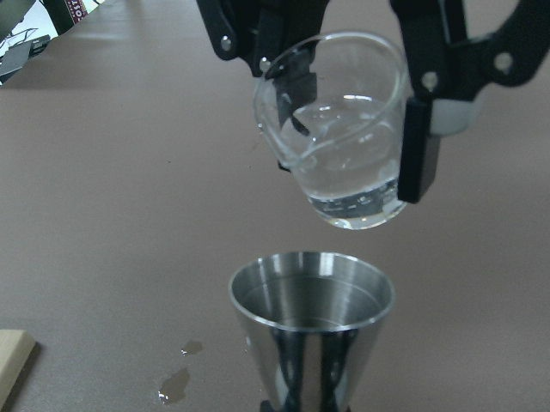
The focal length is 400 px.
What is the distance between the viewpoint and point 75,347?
0.973 ft

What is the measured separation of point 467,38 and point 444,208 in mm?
283

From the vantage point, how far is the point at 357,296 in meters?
0.131

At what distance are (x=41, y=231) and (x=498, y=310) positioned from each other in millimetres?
408

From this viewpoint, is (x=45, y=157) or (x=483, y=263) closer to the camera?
(x=483, y=263)

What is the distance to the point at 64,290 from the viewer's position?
0.336m

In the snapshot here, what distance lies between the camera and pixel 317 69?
0.141 metres

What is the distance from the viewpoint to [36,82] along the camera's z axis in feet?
2.120

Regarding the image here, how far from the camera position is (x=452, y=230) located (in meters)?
0.352

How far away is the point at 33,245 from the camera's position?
377 millimetres

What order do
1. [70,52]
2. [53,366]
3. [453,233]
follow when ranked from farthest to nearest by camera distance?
1. [70,52]
2. [453,233]
3. [53,366]

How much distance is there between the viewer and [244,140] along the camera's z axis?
48.0 centimetres

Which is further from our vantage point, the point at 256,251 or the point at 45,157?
the point at 45,157

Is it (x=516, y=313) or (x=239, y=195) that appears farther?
(x=239, y=195)

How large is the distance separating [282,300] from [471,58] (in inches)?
3.64

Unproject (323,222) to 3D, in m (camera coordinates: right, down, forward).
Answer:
(0.045, 0.013, 0.370)

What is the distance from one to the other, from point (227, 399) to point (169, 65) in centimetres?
55.2

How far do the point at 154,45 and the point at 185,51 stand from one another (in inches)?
3.00

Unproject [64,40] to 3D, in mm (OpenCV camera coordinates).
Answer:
(-415, -329, 781)

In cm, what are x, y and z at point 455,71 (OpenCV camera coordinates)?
(5.1, -3.9, 11.3)

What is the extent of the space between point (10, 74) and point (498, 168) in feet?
2.910

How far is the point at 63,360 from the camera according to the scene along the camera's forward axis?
28.9 cm

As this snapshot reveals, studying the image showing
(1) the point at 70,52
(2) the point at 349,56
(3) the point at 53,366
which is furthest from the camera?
(1) the point at 70,52
